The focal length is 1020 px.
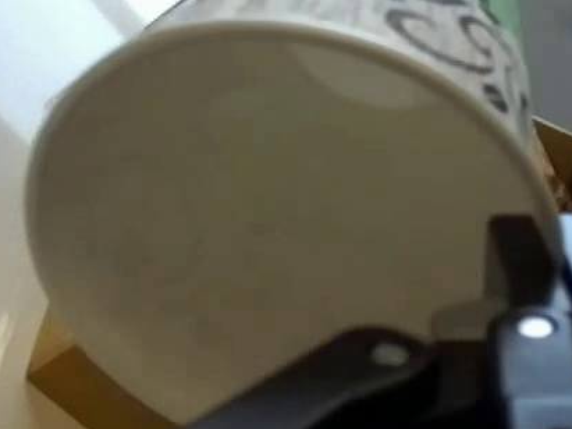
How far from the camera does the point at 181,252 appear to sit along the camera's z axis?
0.595 ft

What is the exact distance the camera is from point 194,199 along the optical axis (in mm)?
176

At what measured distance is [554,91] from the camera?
8.541 feet

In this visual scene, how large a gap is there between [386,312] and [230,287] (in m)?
0.029

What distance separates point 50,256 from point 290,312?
4.4 cm

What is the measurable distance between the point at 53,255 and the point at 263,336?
1.63 inches

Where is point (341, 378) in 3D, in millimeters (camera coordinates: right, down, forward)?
(6, 18, 115)

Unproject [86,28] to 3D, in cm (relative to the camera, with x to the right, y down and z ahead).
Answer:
(-12.3, -11.6, 63.8)

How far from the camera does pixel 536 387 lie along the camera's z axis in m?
0.111

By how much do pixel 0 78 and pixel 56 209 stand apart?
1.229ft

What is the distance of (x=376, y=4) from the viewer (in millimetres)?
152

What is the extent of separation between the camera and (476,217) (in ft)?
0.560

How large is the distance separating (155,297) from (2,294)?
0.268 meters

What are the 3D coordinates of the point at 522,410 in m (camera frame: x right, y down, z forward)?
(0.024, 0.020, 0.102)

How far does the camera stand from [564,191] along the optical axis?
692mm

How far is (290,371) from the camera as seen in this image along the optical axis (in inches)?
4.65

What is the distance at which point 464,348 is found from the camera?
0.132m
